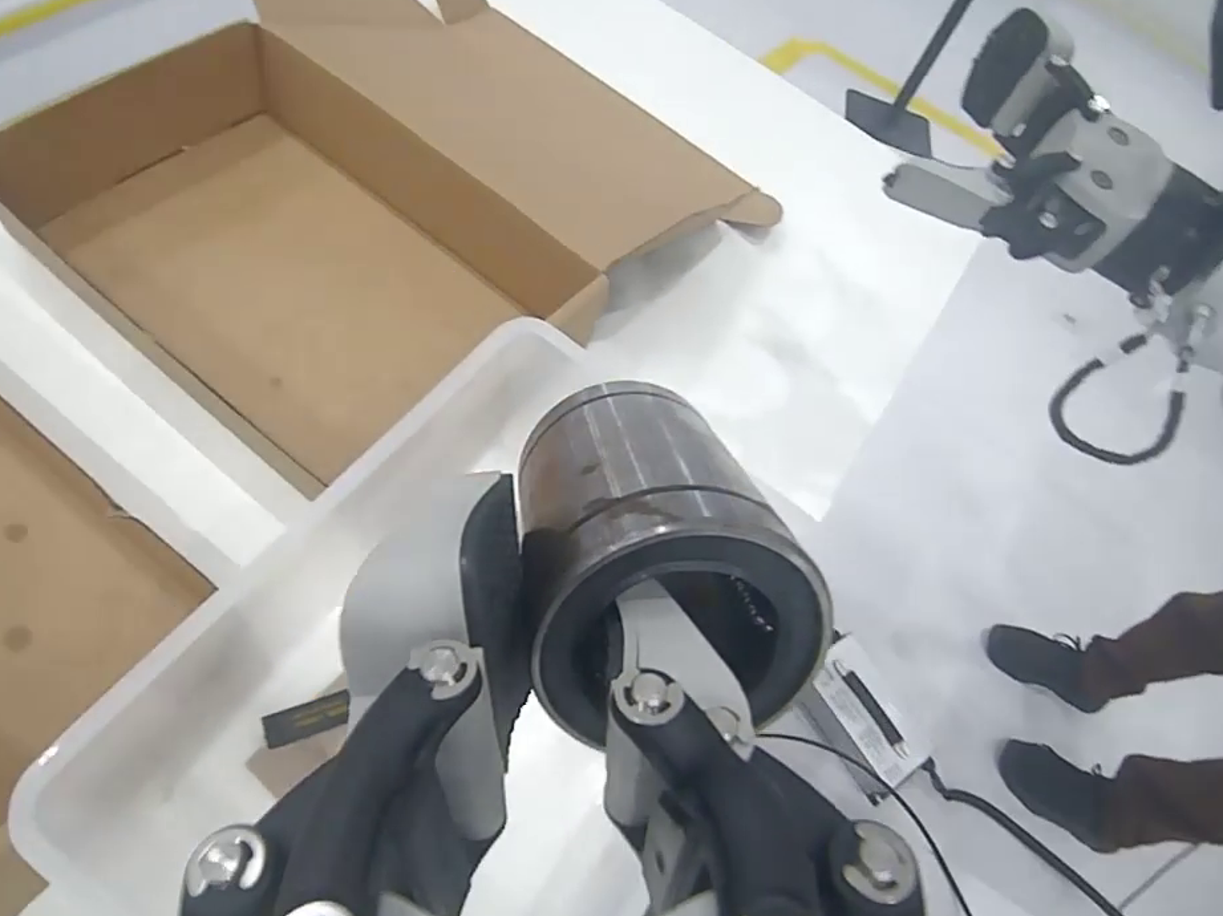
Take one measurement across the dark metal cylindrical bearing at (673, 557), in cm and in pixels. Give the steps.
Real size ≈ 5.0 cm
Edge pixels: (525, 571), (799, 547)
Size in pixels = sqrt((799 - 525)^2 + (571 - 547)^2) = 275 px
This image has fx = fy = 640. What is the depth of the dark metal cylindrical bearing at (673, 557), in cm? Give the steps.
Distance from the camera = focal length * real size / size in pixels = 640 * 5.0 / 275 = 11.6 cm
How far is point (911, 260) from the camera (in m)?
0.560
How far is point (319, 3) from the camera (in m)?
0.461
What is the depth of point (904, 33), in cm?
237.8
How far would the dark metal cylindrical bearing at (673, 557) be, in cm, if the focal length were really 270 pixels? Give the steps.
Distance from the camera = focal length * real size / size in pixels = 270 * 5.0 / 275 = 4.9 cm
